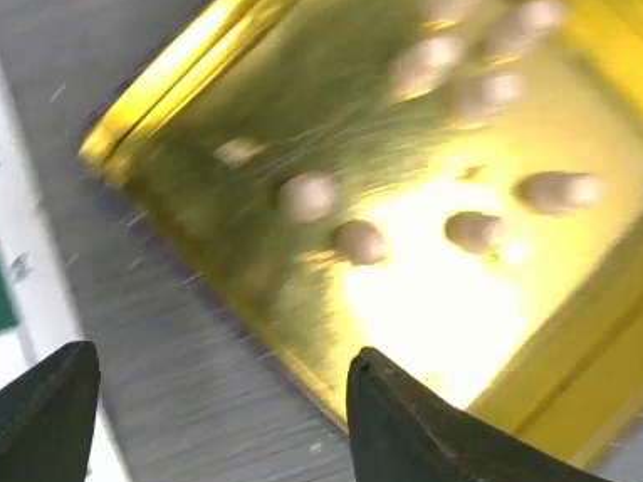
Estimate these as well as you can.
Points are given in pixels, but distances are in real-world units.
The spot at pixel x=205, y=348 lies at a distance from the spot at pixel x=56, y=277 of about 5.7 cm.
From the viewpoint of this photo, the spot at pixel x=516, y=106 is 26.1 cm away.
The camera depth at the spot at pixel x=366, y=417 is 12.3 cm.
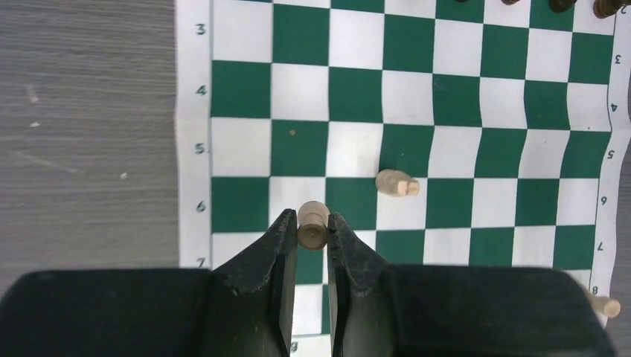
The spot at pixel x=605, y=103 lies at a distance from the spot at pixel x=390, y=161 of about 18.1 cm.
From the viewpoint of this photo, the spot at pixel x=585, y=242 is 25.4 cm away.
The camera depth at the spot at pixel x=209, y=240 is 20.6 cm.
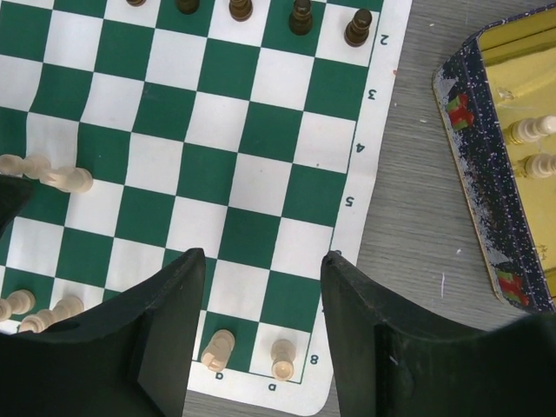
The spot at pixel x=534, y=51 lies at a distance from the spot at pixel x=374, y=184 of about 13.3 cm.
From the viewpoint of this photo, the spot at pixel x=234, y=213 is 25.6 cm away.
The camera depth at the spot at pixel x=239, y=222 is 25.6 cm.
